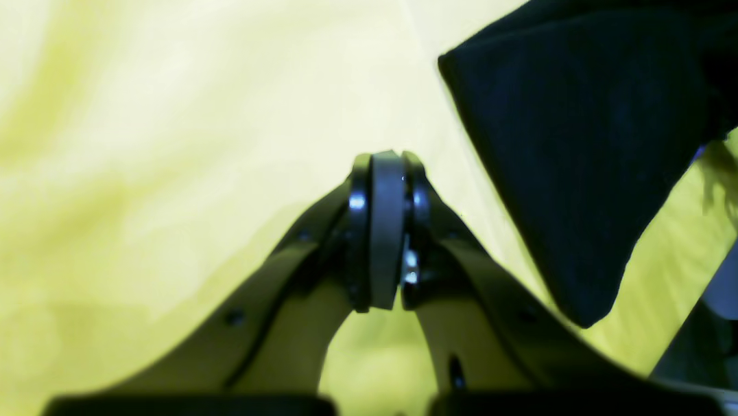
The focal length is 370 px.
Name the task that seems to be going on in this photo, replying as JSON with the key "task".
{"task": "handling a piece of cloth on a flat surface"}

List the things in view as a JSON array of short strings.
["black gripper", "dark cloth", "pale yellow surface"]

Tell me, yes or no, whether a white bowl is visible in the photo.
No, there is no white bowl in view.

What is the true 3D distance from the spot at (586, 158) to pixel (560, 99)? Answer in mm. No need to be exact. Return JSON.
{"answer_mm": 47}

